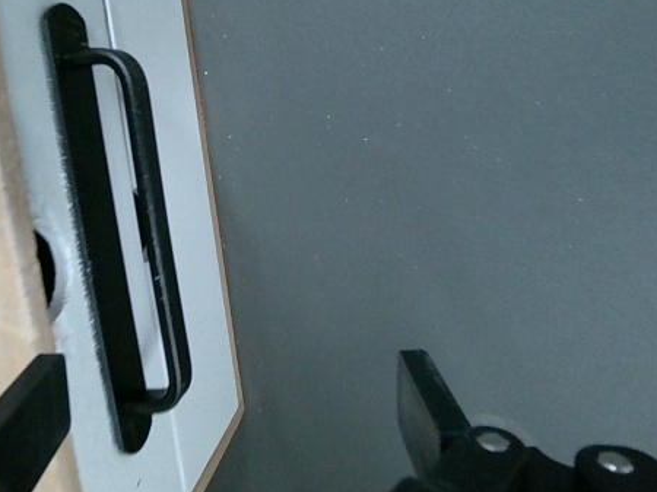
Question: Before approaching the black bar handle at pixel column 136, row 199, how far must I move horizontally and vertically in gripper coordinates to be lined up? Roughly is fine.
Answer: Move the gripper 0.05 m to the left and 0.04 m up.

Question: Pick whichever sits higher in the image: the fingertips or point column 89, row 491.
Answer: In the image, the fingertips appear higher than point column 89, row 491.

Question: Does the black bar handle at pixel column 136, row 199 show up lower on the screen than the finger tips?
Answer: No.

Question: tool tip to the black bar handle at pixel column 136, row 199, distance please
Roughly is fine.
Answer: Close to 0.11 m.

